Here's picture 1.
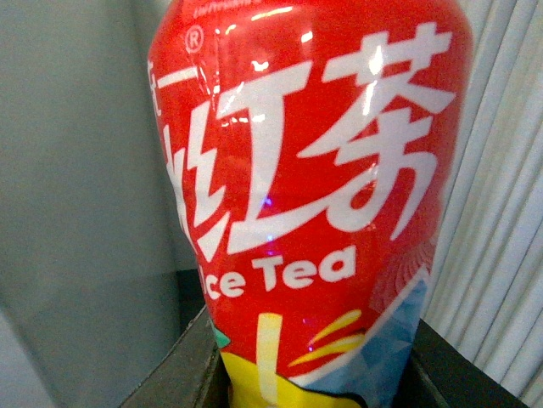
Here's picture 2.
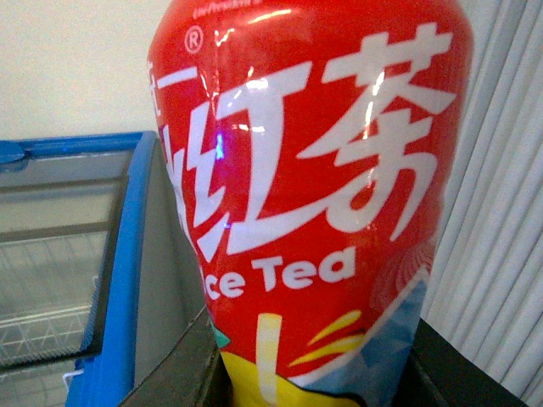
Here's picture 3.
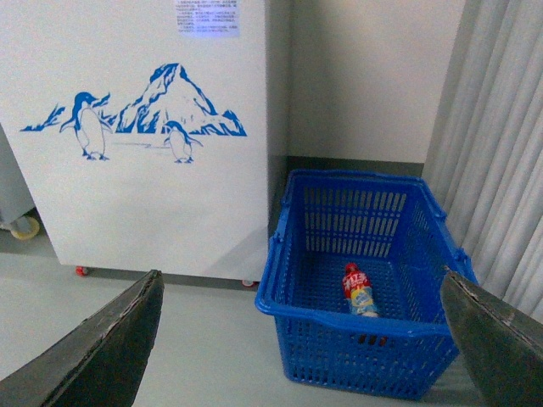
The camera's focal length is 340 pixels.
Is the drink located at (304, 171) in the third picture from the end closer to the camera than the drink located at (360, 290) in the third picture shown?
yes
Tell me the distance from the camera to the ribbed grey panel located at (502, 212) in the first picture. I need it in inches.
17.7 inches
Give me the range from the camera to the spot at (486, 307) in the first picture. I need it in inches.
19.1 inches
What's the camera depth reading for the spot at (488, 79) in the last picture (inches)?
27.6 inches
